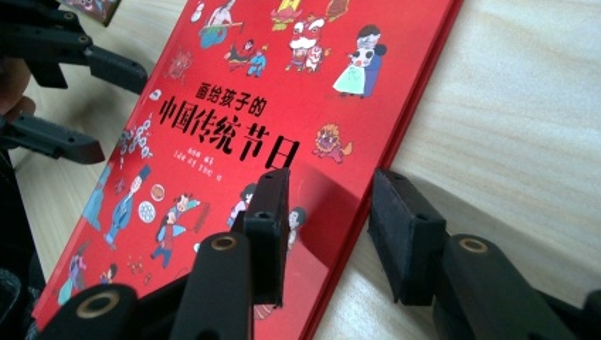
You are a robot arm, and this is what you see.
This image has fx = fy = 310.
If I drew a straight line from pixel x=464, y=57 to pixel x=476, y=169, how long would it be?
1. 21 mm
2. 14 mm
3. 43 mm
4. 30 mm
3. 43 mm
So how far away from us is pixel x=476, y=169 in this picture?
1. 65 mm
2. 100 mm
2. 100 mm
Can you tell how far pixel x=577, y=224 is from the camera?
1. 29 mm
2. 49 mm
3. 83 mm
3. 83 mm
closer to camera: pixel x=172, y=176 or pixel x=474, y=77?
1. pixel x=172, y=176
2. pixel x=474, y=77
2. pixel x=474, y=77
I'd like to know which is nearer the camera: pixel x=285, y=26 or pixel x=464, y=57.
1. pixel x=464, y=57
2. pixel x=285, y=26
1. pixel x=464, y=57
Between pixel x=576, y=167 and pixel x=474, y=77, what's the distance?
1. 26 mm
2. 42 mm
2. 42 mm
